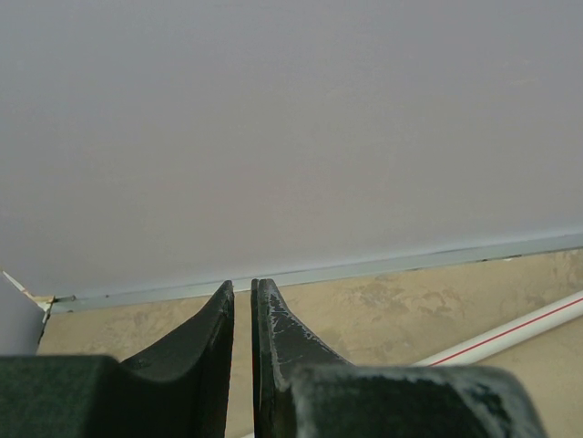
**What distance separates pixel (563, 353) from the camera? Reply in plain English.**
The camera's distance to pixel (563, 353) comes out to 18.7 inches.

**What is the distance between the camera and pixel (373, 276)? Reply in plain English.**
From the viewpoint of this photo, pixel (373, 276) is 22.5 inches away.

**depth from camera for pixel (116, 253)
Reply in plain English.**
The range from the camera to pixel (116, 253) is 21.1 inches.

**Measure pixel (373, 276) to pixel (563, 353), straight line. Reply in plain English.**
A string stretched from pixel (373, 276) to pixel (563, 353) would measure 9.4 inches.

